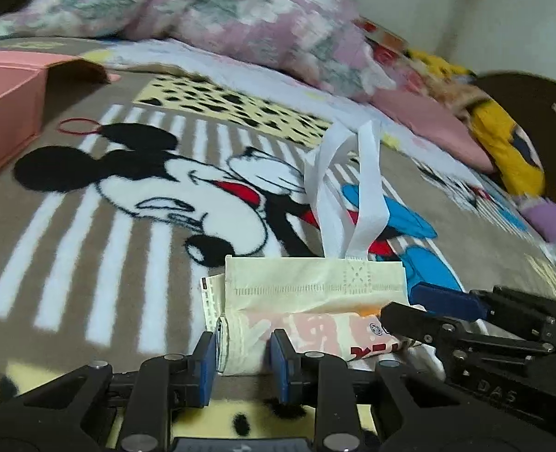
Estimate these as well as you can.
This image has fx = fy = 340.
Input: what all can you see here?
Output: a black gripper, a folded cream and pink cloth item with a white strap, a cartoon blanket, some floral bedding and a pink object at the left edge.
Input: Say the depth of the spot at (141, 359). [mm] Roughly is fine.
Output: 126
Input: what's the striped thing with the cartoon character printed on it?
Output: a blanket
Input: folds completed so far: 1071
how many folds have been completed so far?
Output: 1071 folds have been completed so far.
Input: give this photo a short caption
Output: gripper reaching for a folded cloth on a bed
